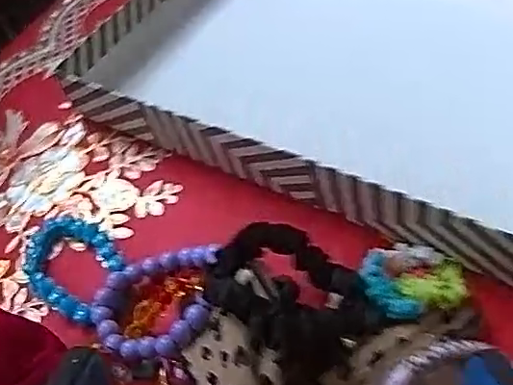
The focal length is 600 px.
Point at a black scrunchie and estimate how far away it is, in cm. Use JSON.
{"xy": [308, 336], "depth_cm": 20.6}
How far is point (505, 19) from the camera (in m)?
0.348
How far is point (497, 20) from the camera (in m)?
0.348
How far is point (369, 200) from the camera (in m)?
0.248
